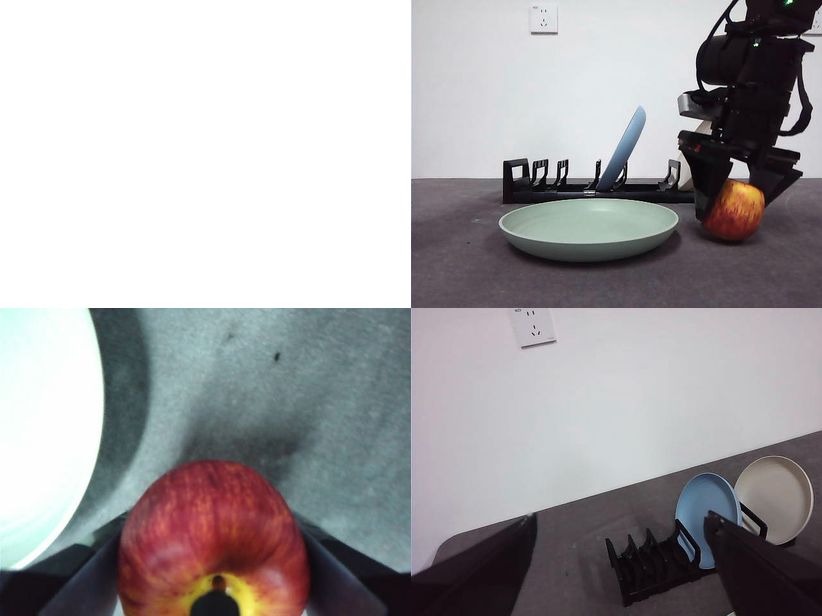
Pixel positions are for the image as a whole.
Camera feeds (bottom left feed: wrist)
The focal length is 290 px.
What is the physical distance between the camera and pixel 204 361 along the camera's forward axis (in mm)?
143

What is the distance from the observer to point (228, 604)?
0.076 meters

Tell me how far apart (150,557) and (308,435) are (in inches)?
3.87

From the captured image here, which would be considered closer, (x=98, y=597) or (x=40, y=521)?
(x=98, y=597)

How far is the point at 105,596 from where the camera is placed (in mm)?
100

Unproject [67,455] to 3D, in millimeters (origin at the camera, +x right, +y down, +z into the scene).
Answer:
(-73, -3, 149)

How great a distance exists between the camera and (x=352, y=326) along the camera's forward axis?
0.134 m

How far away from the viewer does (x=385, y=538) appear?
14.7 centimetres

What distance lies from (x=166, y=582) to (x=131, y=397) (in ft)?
0.326

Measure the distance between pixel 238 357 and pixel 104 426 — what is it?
0.077 metres

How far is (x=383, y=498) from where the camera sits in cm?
14.4

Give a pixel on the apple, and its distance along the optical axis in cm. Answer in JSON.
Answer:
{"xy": [212, 532], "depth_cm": 8.1}

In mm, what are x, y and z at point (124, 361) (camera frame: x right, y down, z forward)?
(-44, -50, 146)

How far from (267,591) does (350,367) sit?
109 mm

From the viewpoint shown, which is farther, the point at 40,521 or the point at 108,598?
the point at 40,521

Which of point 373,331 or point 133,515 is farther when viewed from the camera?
point 373,331

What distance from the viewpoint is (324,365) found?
0.138 meters

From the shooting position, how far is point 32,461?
15.5 cm
